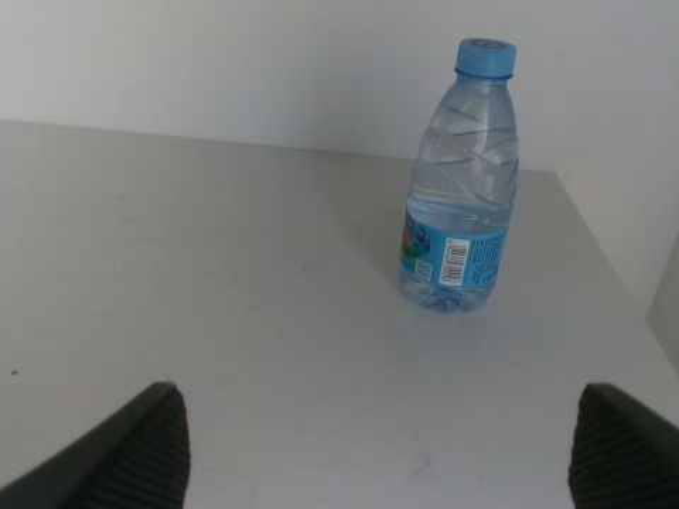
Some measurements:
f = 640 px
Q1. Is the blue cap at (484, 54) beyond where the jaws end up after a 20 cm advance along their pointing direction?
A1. yes

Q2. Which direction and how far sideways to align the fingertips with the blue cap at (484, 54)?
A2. 64 mm to the right

